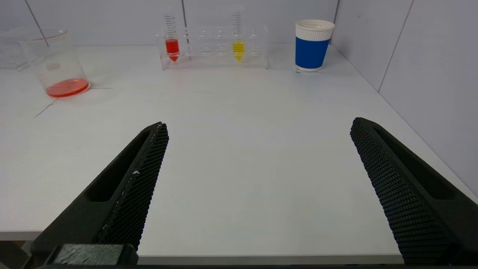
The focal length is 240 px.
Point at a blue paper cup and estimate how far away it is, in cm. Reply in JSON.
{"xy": [314, 30], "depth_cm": 45.7}
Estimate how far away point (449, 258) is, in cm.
6.6
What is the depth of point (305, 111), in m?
0.396
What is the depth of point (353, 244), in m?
0.219
